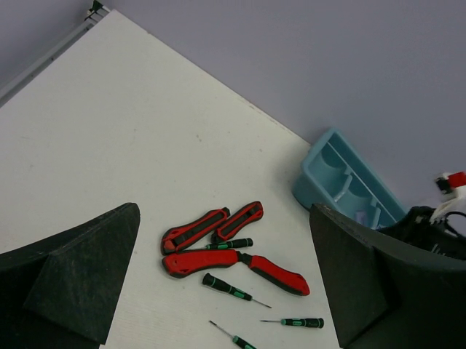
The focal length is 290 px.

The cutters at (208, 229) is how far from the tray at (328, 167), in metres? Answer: Close to 0.509 m.
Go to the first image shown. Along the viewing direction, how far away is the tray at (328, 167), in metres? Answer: It's 0.864 m away.
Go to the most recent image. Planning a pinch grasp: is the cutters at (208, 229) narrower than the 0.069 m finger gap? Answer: Yes.
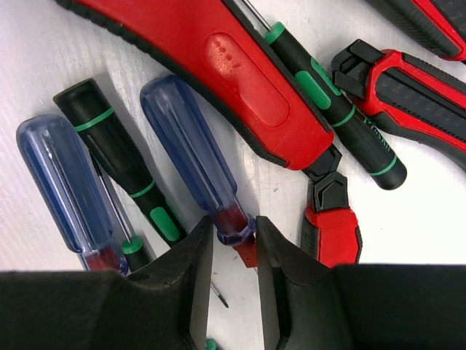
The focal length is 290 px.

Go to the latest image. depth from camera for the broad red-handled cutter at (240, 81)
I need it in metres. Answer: I'd estimate 0.105 m.
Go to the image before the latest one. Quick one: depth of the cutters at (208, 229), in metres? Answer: 0.497 m from the camera.
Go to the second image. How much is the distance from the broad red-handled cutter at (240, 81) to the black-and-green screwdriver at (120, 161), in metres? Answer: About 0.057 m, straight-line.
